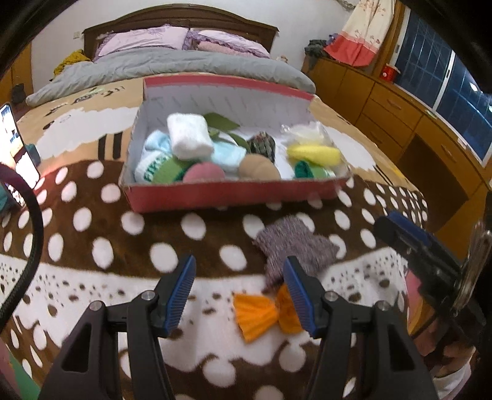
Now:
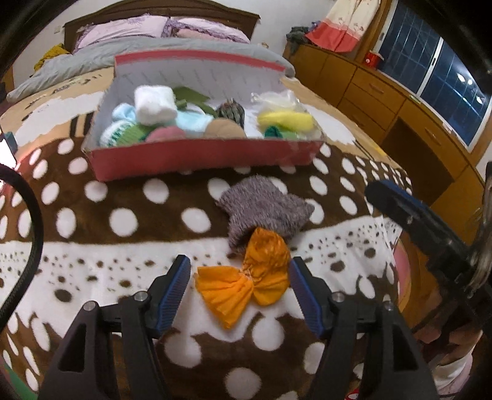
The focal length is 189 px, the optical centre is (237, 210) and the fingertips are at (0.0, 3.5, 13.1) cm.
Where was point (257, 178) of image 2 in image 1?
[290, 219]
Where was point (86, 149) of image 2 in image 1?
[124, 184]
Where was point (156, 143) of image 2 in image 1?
[195, 184]
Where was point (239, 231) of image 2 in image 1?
[276, 273]
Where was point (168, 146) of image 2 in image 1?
[207, 187]
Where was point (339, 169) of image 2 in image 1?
[361, 201]
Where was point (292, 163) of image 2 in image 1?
[319, 197]
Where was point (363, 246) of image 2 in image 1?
[378, 277]
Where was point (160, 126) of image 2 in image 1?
[196, 162]
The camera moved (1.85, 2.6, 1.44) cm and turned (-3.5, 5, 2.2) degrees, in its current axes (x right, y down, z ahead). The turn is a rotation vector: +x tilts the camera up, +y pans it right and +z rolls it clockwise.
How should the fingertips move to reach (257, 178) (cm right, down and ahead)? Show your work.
Match in image 1: (290, 219)
Lens distortion: small
With the camera's turn undone = (290, 219) rotated by (3.5, -5, -2.2) degrees = (273, 206)
Shift in y = 206 - 178 = 28 px
Pixels from centre = 206 - 210 = -4 px
Depth = (focal length * move down - pixels from centre * move ahead) / shift = (189 * 2.6 - (-4) * 1.44) / 28 = (491.4 - (-5.76)) / 28 = 497.16 / 28 = 17.8 cm
Right of the camera = (x - centre x) * depth / focal length = (257 - 237) * 17.8 / 189 = 1.9 cm
Down from the camera = (y - centre y) * depth / focal length = (178 - 210) * 17.8 / 189 = -3.0 cm
From the fingertips = (right, down, depth) - fingertips = (1.9, -3.0, 17.8) - (0.0, 3.5, 13.1) = (1.9, -6.5, 4.7) cm
Would closing now pinch that exact spot? no
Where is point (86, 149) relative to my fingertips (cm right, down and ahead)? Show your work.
Match in image 1: (124, 184)
Lens distortion: too large to triangulate
Depth by eye ~ 11.9 cm
Right of the camera ~ -13.2 cm
Down from the camera ~ -5.3 cm
From the fingertips = (right, down, depth) - fingertips = (-13.2, -5.3, 11.9) - (0.0, 3.5, 13.1) = (-13.2, -8.8, -1.2) cm
Would closing now pinch that exact spot? no
